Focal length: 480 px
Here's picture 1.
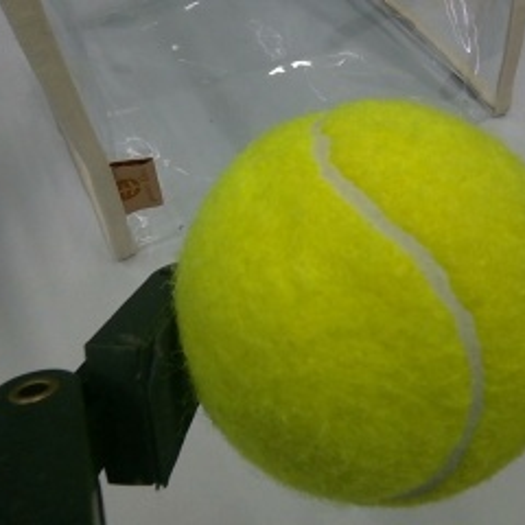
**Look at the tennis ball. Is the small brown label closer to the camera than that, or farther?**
farther

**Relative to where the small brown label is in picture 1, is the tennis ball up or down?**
down

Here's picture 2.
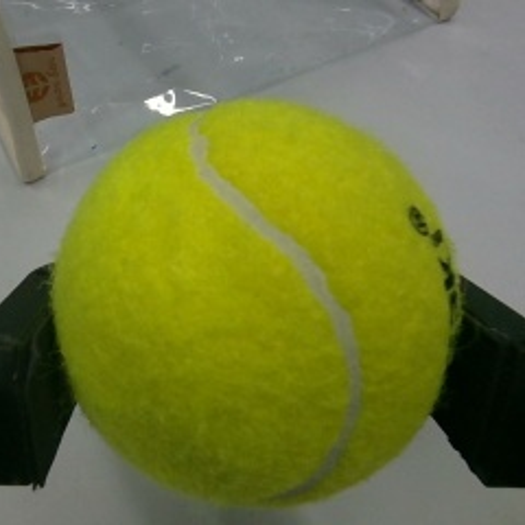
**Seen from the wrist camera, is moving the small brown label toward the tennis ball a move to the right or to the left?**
right

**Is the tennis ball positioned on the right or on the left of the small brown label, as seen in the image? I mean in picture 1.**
right

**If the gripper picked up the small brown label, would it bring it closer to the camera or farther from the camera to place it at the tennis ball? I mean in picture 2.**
closer

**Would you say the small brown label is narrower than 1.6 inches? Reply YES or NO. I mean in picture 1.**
YES

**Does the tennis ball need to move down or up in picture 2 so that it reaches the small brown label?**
up

